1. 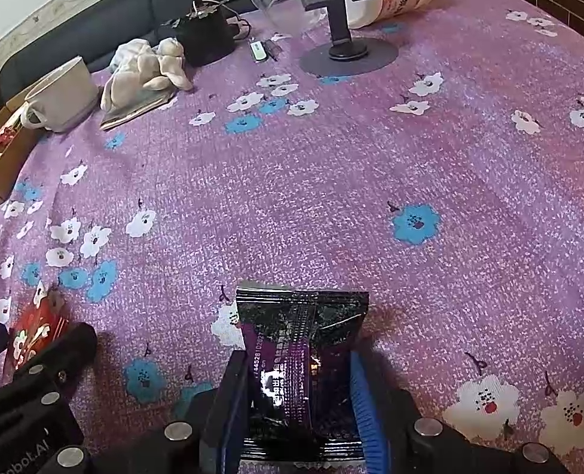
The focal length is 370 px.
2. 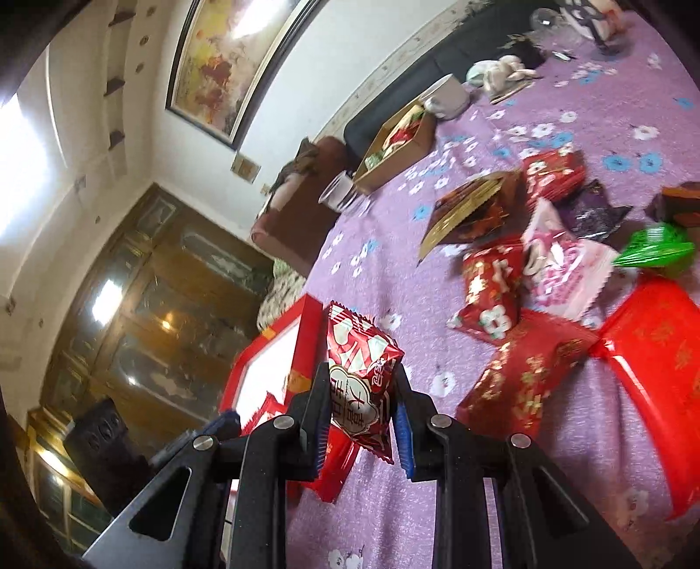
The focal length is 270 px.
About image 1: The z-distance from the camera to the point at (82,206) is 228 mm.
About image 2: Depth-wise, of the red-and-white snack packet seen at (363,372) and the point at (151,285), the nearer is the red-and-white snack packet seen at (363,372).
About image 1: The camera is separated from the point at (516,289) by 121 mm.
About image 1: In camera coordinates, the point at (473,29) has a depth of 260 mm.
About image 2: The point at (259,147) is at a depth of 1953 mm.
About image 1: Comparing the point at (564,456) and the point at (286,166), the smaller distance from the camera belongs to the point at (564,456).
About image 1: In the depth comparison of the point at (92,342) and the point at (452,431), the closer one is the point at (452,431).
